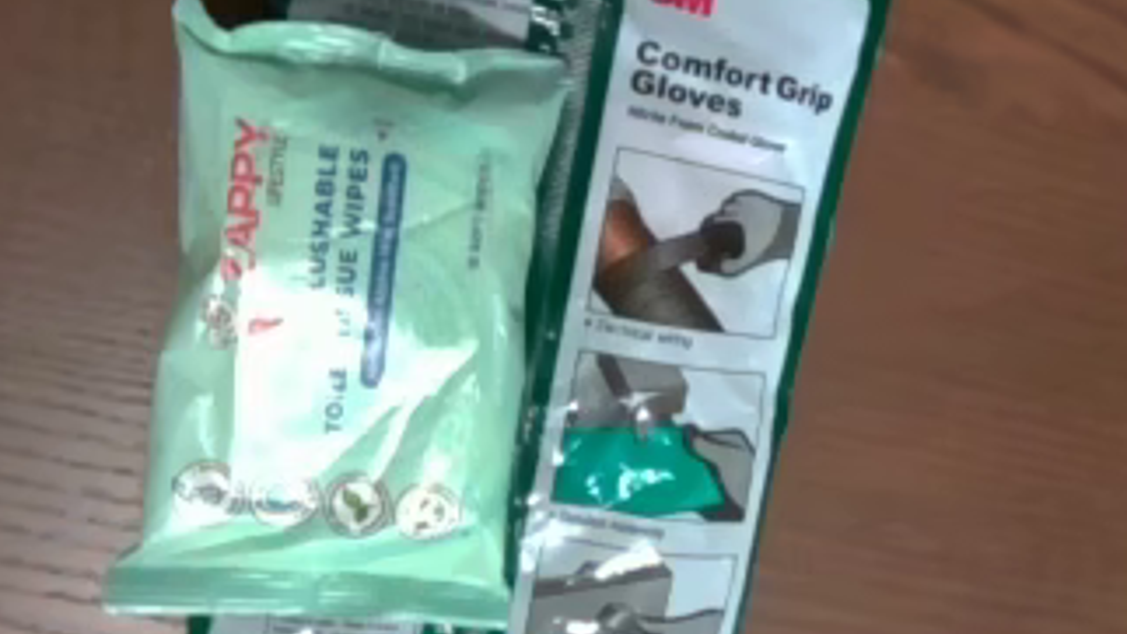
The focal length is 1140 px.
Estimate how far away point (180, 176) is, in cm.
22.7
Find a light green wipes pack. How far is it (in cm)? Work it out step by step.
Location: (365, 141)
Edge pixels: (305, 611), (374, 37)
Size in pixels = sqrt((374 - 305)^2 + (611 - 37)^2) = 578 px
True size ≈ 12.4 cm
Depth = focal length * true size / size in pixels = 1140 * 12.4 / 578 = 24.5 cm
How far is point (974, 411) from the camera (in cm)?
31.9
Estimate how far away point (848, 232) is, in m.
0.296
